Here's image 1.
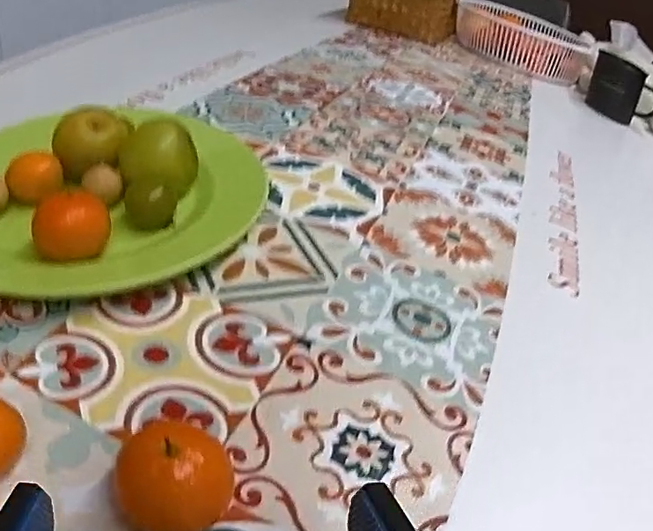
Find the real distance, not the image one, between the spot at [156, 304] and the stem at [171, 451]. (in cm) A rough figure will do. 11 cm
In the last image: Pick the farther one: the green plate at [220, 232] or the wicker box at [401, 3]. The wicker box
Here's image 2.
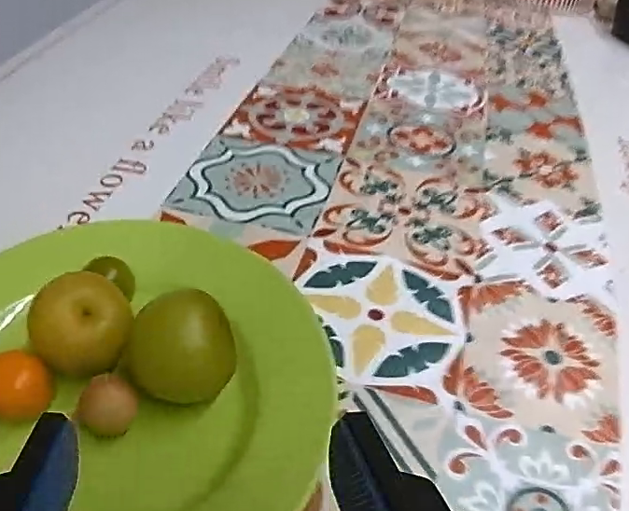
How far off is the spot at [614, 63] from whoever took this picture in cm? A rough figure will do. 60 cm
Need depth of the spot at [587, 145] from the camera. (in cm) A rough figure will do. 45 cm
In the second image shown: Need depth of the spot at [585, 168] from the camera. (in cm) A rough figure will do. 42 cm
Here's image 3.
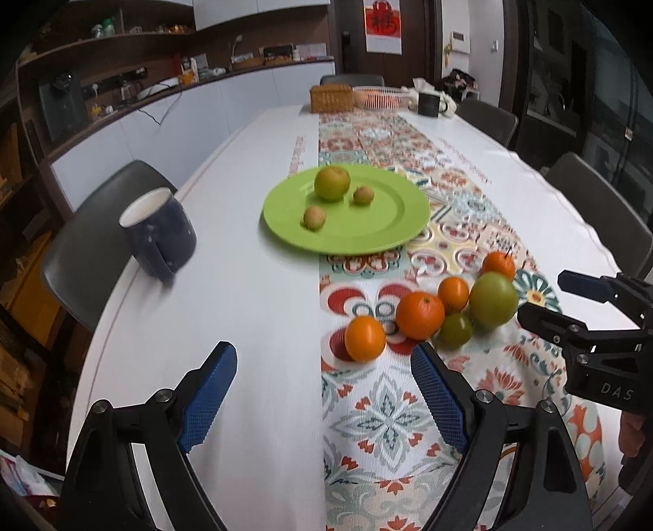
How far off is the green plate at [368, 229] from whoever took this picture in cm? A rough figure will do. 29 cm
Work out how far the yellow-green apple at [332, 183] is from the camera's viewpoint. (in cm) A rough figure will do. 31 cm
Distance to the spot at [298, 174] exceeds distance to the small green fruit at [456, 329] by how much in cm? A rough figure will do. 19 cm
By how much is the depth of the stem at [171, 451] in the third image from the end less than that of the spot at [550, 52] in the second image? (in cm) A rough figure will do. 44 cm
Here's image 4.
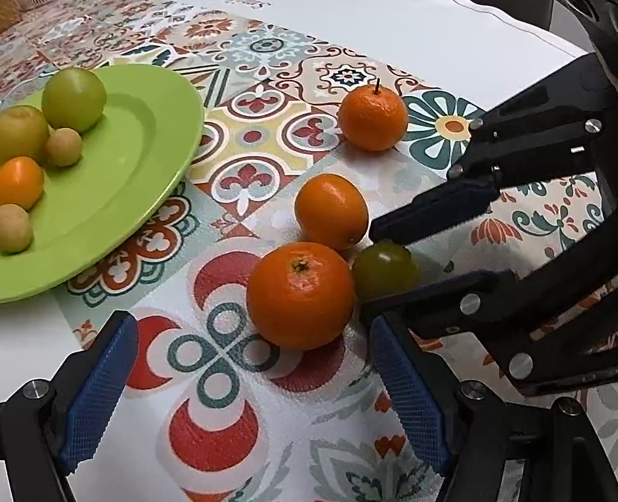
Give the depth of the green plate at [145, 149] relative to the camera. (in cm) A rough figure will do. 20 cm
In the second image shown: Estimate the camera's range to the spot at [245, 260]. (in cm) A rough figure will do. 30 cm
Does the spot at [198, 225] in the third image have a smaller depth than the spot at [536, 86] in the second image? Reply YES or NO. YES
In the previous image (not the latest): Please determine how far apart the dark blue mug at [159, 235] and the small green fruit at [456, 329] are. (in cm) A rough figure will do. 31 cm
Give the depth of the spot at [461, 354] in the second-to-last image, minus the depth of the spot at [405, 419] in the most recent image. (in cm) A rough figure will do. 9 cm
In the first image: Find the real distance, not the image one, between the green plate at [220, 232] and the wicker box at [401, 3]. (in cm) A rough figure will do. 69 cm
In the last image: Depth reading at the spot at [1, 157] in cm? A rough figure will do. 16 cm
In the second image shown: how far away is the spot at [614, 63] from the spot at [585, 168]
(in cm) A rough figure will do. 28 cm
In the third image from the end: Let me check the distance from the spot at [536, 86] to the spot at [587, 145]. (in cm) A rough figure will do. 11 cm
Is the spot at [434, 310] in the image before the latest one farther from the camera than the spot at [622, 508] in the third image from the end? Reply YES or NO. NO
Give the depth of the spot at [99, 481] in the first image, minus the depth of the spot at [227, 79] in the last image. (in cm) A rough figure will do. -9 cm
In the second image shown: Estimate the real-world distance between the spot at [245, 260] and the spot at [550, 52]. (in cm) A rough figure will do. 49 cm
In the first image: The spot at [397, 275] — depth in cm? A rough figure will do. 31 cm
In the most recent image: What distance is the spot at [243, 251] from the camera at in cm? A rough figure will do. 17 cm
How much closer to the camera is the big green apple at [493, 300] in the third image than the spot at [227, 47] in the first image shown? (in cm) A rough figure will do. 46 cm
